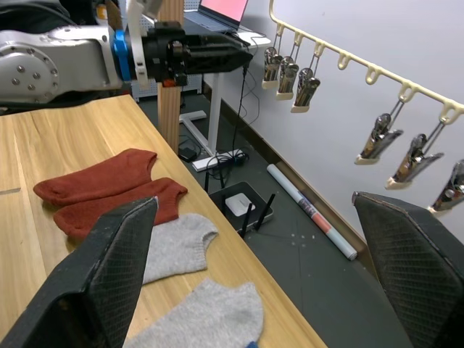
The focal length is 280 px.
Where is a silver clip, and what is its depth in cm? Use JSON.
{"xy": [382, 137], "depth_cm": 26.6}
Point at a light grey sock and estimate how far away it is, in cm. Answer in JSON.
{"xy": [218, 317], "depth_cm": 32.1}
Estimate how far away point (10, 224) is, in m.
0.38
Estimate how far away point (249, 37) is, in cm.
122.5
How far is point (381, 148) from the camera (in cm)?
27.5
